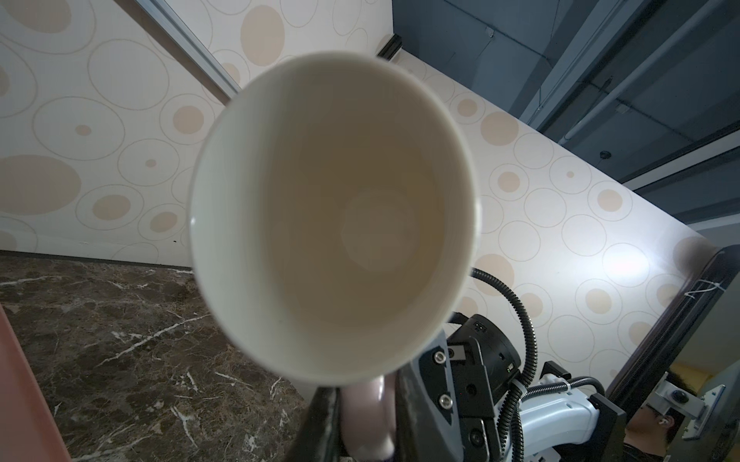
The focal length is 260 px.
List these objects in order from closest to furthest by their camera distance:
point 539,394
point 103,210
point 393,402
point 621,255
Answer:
point 393,402, point 539,394, point 103,210, point 621,255

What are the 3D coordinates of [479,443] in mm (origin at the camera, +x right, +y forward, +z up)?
(61, 139, -107)

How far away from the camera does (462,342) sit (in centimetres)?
18.2

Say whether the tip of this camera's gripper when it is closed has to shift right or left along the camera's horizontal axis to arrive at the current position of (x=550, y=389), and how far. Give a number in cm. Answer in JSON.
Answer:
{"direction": "right", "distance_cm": 22.9}

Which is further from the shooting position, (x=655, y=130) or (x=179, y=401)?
(x=655, y=130)

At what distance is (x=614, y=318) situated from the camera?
0.63 meters

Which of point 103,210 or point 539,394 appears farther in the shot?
point 103,210

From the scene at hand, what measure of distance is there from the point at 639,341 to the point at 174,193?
3.754 feet

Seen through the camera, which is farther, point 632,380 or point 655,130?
point 655,130

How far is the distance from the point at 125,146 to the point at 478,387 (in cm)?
64.2

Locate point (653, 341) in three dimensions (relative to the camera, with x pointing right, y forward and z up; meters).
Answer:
(0.668, 0.601, -0.241)

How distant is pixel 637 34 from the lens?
6.409 feet

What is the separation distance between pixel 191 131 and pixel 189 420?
1.636ft

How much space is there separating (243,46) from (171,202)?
14.35 inches

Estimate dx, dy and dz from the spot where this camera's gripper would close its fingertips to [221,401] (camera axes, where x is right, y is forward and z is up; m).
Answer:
(-0.260, 0.370, -0.237)

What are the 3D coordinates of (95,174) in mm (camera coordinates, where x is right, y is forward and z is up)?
(-487, 463, 94)

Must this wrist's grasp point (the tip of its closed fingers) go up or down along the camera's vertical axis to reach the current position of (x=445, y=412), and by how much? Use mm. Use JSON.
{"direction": "down", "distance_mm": 41}

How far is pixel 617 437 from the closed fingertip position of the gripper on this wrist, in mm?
415

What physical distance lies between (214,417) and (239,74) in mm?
607

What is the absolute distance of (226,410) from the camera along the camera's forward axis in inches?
18.08

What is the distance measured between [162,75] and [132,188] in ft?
0.73

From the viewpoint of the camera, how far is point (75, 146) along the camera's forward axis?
419mm

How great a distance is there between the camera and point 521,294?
2.214ft

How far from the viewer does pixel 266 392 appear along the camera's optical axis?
565 millimetres

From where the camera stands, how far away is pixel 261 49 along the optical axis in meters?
0.54

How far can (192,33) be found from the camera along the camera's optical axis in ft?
1.38

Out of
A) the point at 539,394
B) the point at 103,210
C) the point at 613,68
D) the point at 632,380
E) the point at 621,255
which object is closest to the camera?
the point at 539,394
